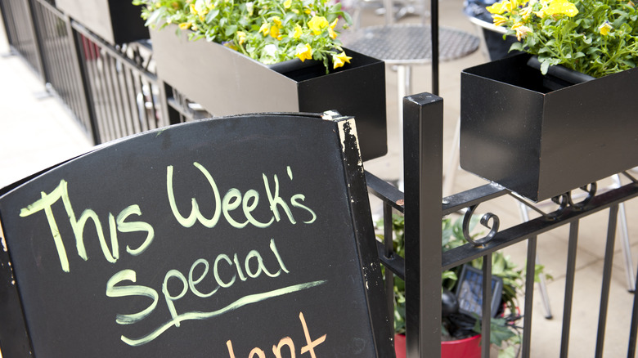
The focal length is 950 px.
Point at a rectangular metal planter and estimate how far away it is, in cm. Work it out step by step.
Position in the image: (275, 87)
Opposite edges: (154, 58), (384, 109)
Apparent span = √((384 - 154)² + (109 - 58)²) = 236 px
Physical span ≈ 51.4 cm
Distance from the camera = focal length · physical span / apparent span = 950 · 51.4 / 236 = 206.9 cm
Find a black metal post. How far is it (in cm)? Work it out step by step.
Position in the image: (423, 223)
Opposite edges: (423, 93), (423, 353)
Apparent span = 353 - 93 = 260 px
Physical span ≈ 48.9 cm
Distance from the camera = focal length · physical span / apparent span = 950 · 48.9 / 260 = 178.7 cm
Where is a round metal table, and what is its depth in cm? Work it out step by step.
Position in the image: (408, 50)
Opposite edges: (348, 48), (477, 48)
Apparent span = 477 - 348 = 129 px
Physical span ≈ 50.1 cm
Distance from the camera = focal length · physical span / apparent span = 950 · 50.1 / 129 = 369.0 cm
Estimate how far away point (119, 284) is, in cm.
158.8
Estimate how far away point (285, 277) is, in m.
1.711
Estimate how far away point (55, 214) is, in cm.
152.8
